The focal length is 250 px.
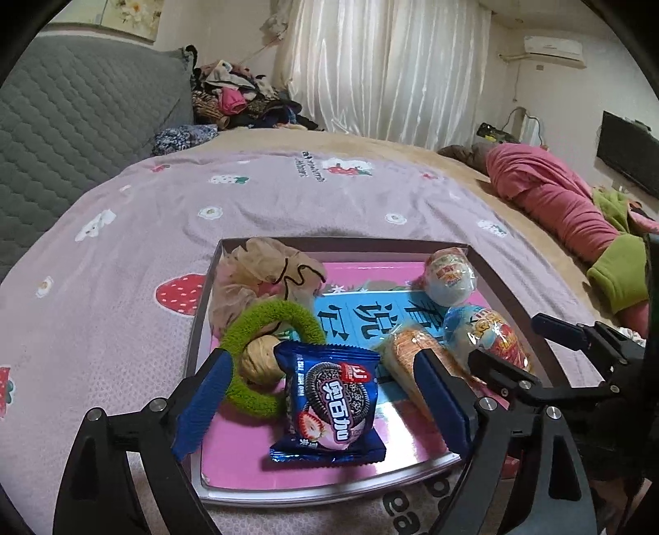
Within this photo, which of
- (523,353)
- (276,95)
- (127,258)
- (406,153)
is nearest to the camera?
(523,353)

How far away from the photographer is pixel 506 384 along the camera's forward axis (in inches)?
4.02

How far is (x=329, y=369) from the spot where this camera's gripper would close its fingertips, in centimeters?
1.6

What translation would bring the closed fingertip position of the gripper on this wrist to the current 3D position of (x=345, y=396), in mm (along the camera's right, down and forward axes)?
(12, 29, 1)

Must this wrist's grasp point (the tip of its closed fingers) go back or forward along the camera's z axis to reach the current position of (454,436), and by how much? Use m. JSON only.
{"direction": "back", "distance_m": 0.064}

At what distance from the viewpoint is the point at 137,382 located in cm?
14.1

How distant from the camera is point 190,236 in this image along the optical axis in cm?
28.3

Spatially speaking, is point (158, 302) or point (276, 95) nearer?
point (158, 302)

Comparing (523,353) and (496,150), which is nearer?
(523,353)

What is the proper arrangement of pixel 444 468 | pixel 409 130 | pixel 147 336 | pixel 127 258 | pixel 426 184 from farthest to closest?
pixel 409 130 > pixel 426 184 > pixel 127 258 > pixel 147 336 > pixel 444 468

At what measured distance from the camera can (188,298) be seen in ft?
0.71

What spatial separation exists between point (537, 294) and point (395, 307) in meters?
0.26

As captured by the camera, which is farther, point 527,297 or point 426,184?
point 426,184

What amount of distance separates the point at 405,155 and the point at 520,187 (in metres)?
0.51

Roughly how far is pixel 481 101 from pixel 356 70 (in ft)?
5.28

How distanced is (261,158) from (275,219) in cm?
36.0

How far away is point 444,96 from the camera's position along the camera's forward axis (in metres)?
1.98

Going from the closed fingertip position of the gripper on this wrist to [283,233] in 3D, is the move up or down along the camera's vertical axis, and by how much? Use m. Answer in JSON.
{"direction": "up", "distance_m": 0.093}

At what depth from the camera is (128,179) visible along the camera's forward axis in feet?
1.38

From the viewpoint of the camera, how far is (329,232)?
307mm

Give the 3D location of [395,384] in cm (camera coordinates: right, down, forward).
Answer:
(5.2, 7.6, 17.3)

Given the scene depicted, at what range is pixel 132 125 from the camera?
0.58 meters

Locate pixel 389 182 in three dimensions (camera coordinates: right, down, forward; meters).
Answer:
(0.142, -0.224, 0.527)

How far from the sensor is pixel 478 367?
0.433 feet

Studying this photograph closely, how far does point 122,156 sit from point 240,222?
0.70 metres

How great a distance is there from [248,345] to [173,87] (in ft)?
4.53

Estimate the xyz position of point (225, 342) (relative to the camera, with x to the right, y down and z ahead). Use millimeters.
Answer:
(-63, 38, 148)
